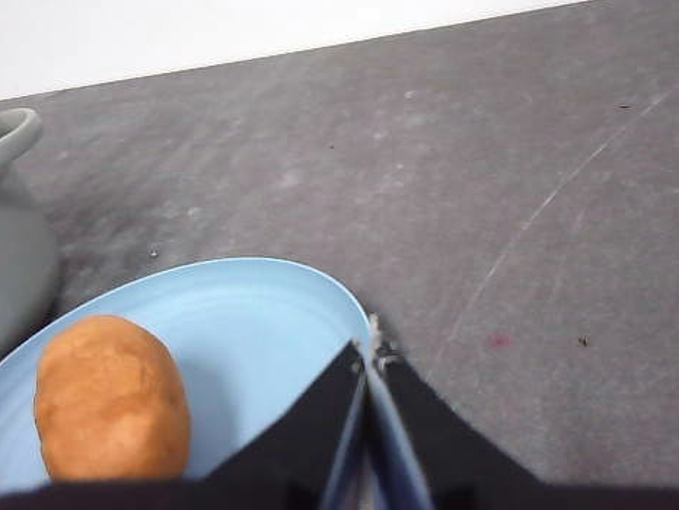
For this image, determine the depth of pixel [385, 197]. Answer in cm. Roughly is fine.
roughly 45 cm

Please estimate how far pixel [630, 249] lies from pixel [64, 305]. Answer in cm. Roughly is fine.
roughly 34 cm

Tell me the distance from the camera to pixel [472, 182]. Answer in cm. Roughly is fine.
roughly 44 cm

Distance of pixel [385, 197] relative to pixel [472, 182]? Answer in cm. Roughly is fine.
roughly 6 cm

Give me the range from the camera to pixel [112, 188]. Answer in cm. Roughly is fine.
roughly 57 cm

Which is closest to the camera between pixel [64, 305] and pixel [630, 249]?
pixel [630, 249]

Which is closest to the camera between pixel [86, 268] and pixel [258, 311]?
pixel [258, 311]

